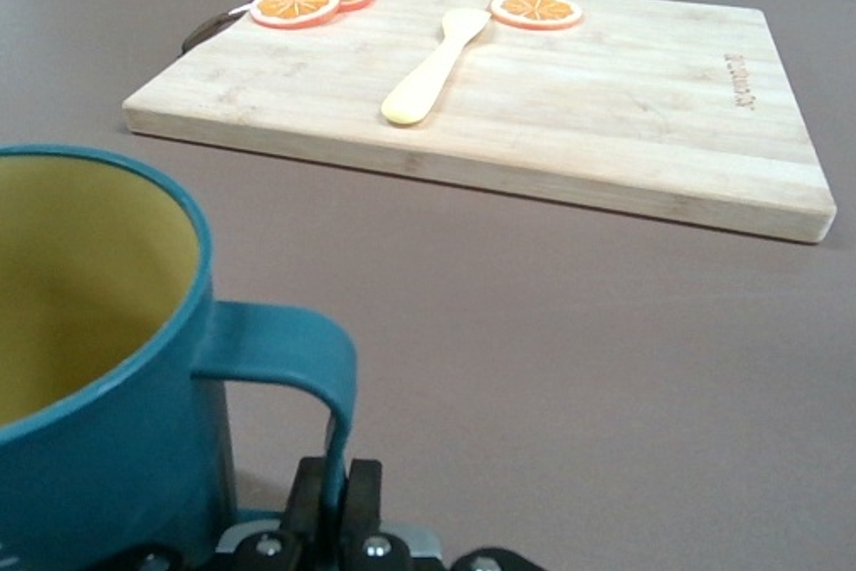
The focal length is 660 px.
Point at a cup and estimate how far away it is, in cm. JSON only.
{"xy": [38, 348], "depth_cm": 15.4}
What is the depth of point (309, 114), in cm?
32.2
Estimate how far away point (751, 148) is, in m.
0.296
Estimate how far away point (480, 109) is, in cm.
32.5
